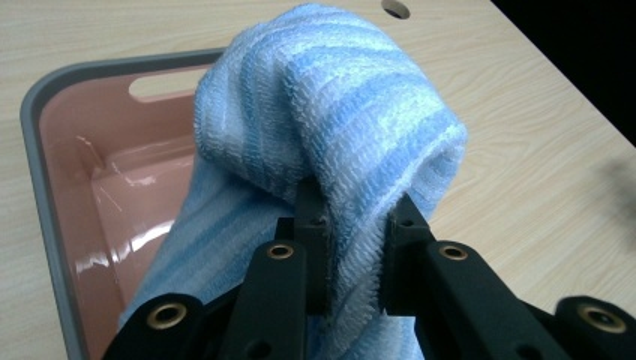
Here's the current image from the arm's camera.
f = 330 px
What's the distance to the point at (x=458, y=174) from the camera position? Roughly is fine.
about 37cm
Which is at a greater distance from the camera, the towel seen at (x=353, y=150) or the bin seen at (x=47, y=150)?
the bin
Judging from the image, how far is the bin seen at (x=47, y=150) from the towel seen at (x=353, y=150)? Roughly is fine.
about 19cm
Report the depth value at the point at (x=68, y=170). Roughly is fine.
about 21cm
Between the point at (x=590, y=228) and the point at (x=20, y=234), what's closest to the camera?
the point at (x=20, y=234)
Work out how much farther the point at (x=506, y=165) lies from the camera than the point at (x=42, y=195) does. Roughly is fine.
about 25cm
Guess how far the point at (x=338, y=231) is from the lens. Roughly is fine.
about 9cm
